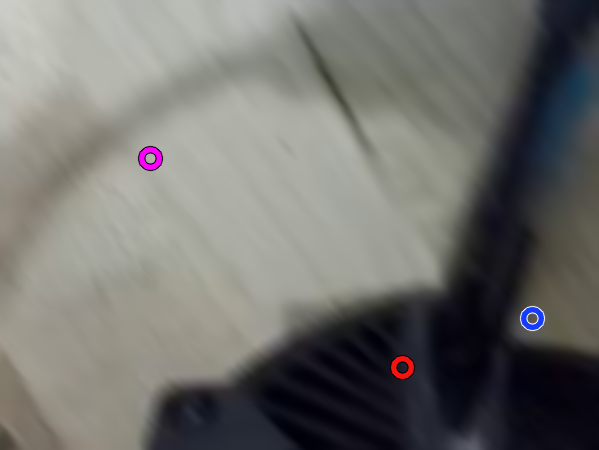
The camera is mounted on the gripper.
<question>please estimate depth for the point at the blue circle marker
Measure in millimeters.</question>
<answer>204</answer>
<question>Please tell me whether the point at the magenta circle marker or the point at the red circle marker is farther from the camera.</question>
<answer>point at the magenta circle marker</answer>
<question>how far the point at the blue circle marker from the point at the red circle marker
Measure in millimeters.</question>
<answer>49</answer>
